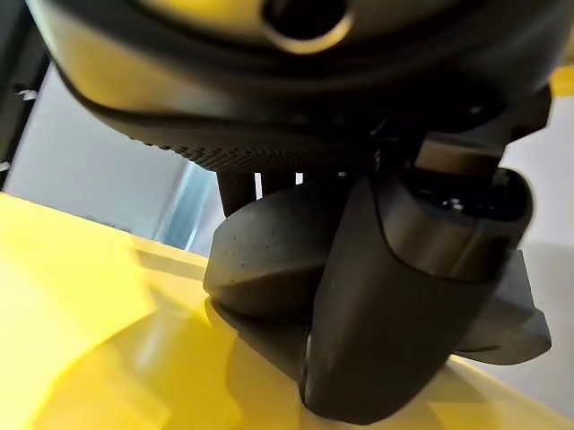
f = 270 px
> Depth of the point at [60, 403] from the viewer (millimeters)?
64 mm
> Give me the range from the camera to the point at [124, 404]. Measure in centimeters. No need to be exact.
7 cm
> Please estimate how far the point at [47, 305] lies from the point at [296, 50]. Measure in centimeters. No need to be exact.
12 cm
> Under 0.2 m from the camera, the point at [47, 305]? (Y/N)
Y
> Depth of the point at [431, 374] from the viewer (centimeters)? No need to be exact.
6 cm
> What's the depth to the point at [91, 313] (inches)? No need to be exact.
4 in
